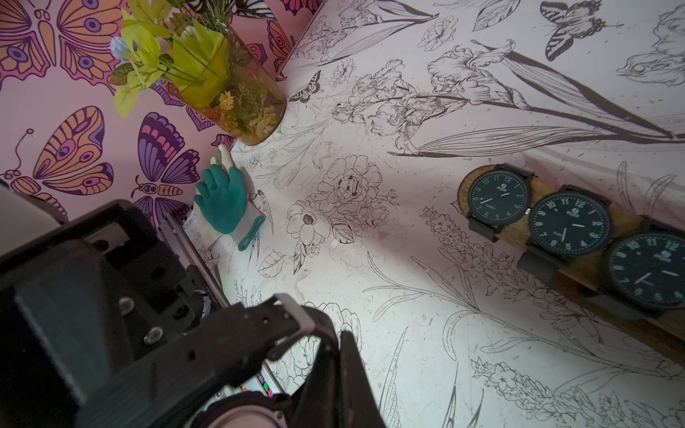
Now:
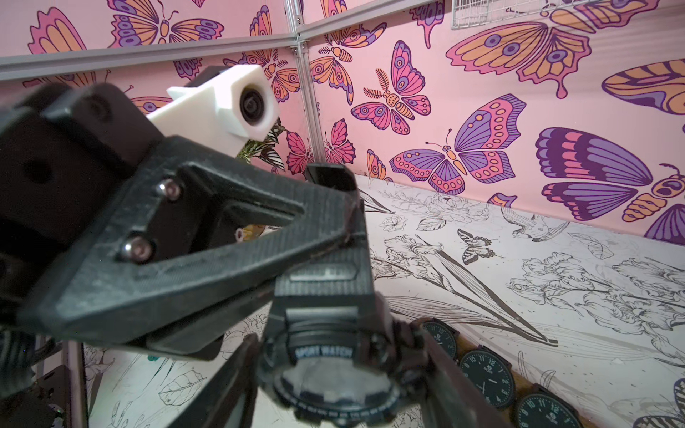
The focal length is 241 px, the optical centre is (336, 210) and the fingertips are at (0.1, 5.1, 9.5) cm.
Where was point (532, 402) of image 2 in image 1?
[636, 243]
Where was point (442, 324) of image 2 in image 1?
[509, 170]
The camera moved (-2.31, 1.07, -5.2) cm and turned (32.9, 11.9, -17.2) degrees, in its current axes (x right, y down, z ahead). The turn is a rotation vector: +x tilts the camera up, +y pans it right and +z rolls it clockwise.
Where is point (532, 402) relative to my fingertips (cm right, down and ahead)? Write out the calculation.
In image 1: (636, 243)
Lens distortion: small, but non-square pixels can throw off triangulation
Estimated depth ≈ 17.5 cm
Right of the camera ≈ 14.3 cm
Down from the camera ≈ 13.1 cm
From the fingertips = (right, down, depth) - fingertips = (14.3, 13.1, 17.5) - (0.1, 5.1, 9.5) = (14.2, 8.0, 8.0) cm
Would closing now pinch that exact spot? no
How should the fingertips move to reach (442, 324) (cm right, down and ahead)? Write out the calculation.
In image 1: (509, 170)
Lens distortion: small, but non-square pixels can throw off triangulation
Estimated depth ≈ 23.3 cm
Right of the camera ≈ 10.3 cm
Down from the camera ≈ 10.3 cm
From the fingertips = (right, down, depth) - fingertips = (10.3, 10.3, 23.3) - (0.1, 5.1, 9.5) = (10.2, 5.2, 13.8) cm
Would closing now pinch that exact spot? no
